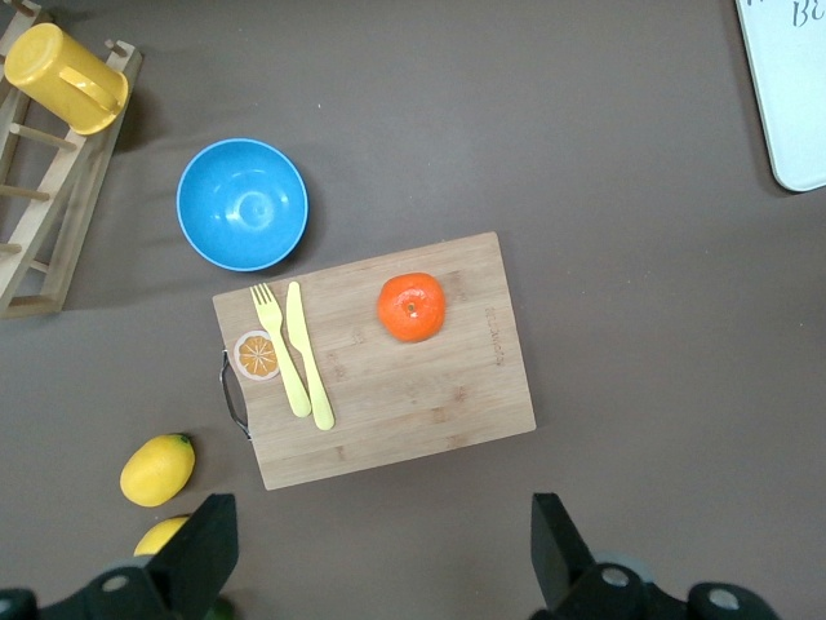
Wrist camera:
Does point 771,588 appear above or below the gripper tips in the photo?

below

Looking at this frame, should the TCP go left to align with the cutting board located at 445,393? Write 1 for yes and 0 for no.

0

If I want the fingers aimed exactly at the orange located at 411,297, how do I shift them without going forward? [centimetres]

0.3 right, 4.9 up

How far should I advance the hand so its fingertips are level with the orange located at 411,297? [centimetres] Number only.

36.0

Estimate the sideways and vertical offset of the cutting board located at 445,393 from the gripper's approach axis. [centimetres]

4.3 right, 6.5 down

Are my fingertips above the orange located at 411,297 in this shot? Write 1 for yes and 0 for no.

0

